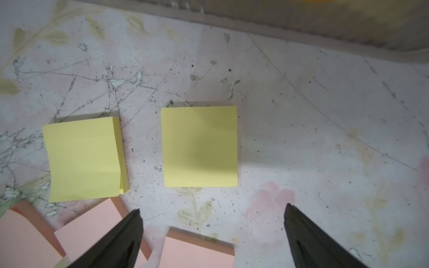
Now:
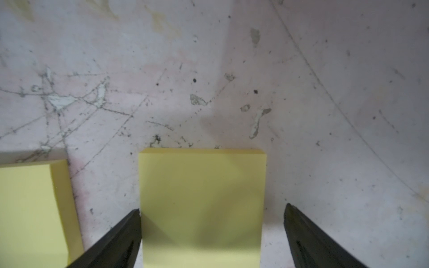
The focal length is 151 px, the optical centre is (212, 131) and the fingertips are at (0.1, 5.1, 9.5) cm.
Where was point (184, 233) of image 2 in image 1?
[188, 157]
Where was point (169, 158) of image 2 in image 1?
[178, 110]
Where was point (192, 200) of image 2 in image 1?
[192, 135]
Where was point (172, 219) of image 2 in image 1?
[180, 149]
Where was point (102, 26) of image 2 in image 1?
[140, 39]
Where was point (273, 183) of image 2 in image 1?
[245, 129]
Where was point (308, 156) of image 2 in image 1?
[267, 109]
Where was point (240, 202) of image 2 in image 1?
[221, 136]
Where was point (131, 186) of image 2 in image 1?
[156, 133]
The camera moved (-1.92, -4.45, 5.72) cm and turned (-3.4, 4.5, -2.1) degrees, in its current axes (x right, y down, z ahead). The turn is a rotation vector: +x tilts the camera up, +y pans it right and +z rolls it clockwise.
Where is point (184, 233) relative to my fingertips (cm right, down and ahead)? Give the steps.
In image 1: (188, 157)
Lens distortion: small
Without the rotation = (188, 157) rotated by (3.4, -4.5, 2.1) degrees = (175, 147)
Parallax in y = 147 − 233 = -86 px
Pixels from centre = 147 − 131 = 16 px
Depth = (focal length × move down − pixels from centre × move ahead) / parallax = (151 × (-4.45) − 16 × 5.72) / (-86) = (-671.95 − 91.52) / (-86) = -763.47 / (-86) = 8.9 cm
Right of the camera ≈ -1.6 cm
Down from the camera ≈ 5.6 cm
From the fingertips = (right, down, depth) − fingertips = (-1.6, 5.6, 8.9) − (0.1, 5.1, 9.5) = (-1.7, 0.5, -0.6) cm
Between the fingers? yes
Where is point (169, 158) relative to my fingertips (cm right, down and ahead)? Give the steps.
In image 1: (178, 110)
Lens distortion: small
Without the rotation = (178, 110) rotated by (3.4, -4.5, 2.1) degrees = (166, 99)
Parallax in y = 99 − 158 = -59 px
Pixels from centre = 99 − 131 = -32 px
Depth = (focal length × move down − pixels from centre × move ahead) / parallax = (151 × (-4.45) − (-32) × 5.72) / (-59) = (-671.95 − (-183.04)) / (-59) = -488.91 / (-59) = 8.3 cm
Right of the camera = (x − centre x) × depth / focal length = (169 − 212) × 8.3 / 151 = -2.4 cm
Down from the camera = (y − centre y) × depth / focal length = (158 − 131) × 8.3 / 151 = 1.5 cm
From the fingertips = (right, down, depth) − fingertips = (-2.4, 1.5, 8.3) − (0.1, 5.1, 9.5) = (-2.5, -3.6, -1.2) cm
Between the fingers? no
